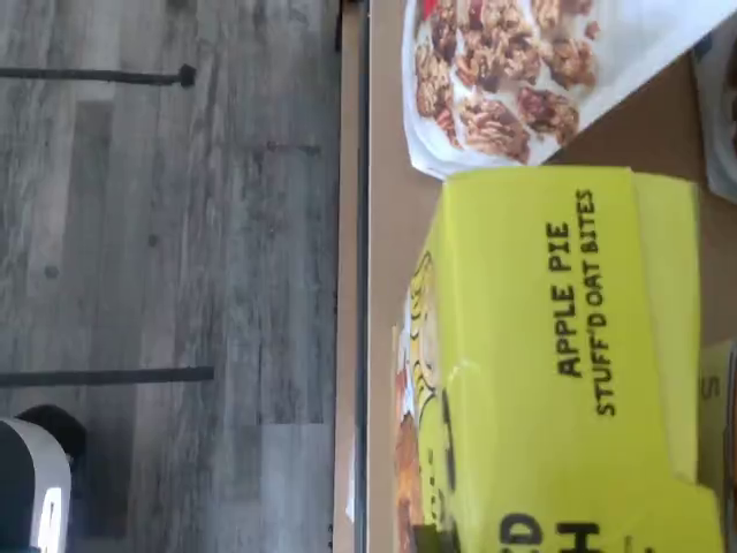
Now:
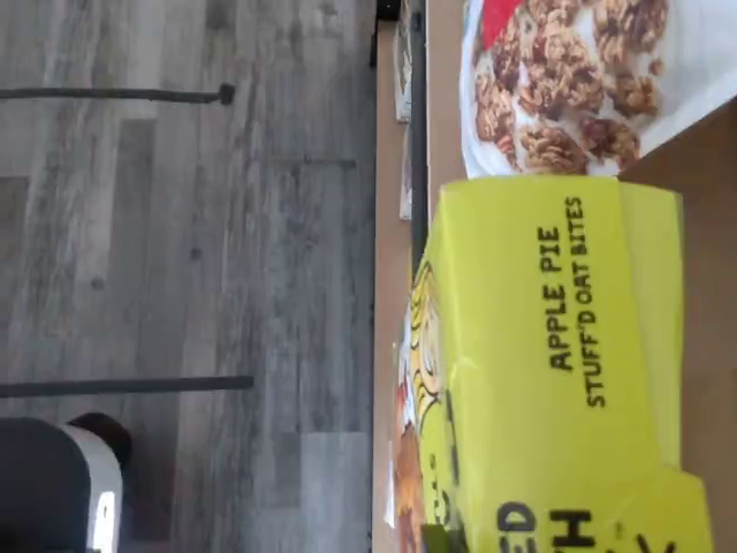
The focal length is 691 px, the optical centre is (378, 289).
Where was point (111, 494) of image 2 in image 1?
[58, 490]
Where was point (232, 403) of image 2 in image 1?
[190, 395]
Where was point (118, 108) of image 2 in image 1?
[74, 90]
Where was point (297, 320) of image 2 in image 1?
[259, 310]
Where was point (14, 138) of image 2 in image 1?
out of view
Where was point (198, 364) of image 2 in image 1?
[156, 355]
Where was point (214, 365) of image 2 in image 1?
[173, 356]
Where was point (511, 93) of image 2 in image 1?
[449, 64]
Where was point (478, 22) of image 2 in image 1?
out of view
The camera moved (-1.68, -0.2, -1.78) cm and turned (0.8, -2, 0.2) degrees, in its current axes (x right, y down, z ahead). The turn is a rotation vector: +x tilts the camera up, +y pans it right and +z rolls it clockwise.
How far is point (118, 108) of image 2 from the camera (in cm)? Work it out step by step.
Same point in image 1: (74, 90)
Lens distortion: small
Corrected for the turn = (74, 90) rotated by (-0.8, 2, -0.2) degrees = (103, 104)
Shift in x = 103 - 118 = -15 px
Pixels from centre = 103 - 378 = -275 px
Depth = (focal length * move right - pixels from centre * move ahead) / shift = (691 * (-1.68) - (-275) * (-1.78)) / (-15) = (-1160.88 - 489.5) / (-15) = -1650.38 / (-15) = 110.0 cm
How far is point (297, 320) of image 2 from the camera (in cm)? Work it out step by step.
Same point in image 1: (259, 310)
Lens distortion: small
Corrected for the turn = (259, 310) rotated by (-0.8, 2, -0.2) degrees = (284, 320)
Shift in x = 284 - 297 = -13 px
Pixels from centre = 284 - 378 = -94 px
Depth = (focal length * move right - pixels from centre * move ahead) / shift = (691 * (-1.68) - (-94) * (-1.78)) / (-13) = (-1160.88 - 167.32) / (-13) = -1328.2 / (-13) = 102.2 cm
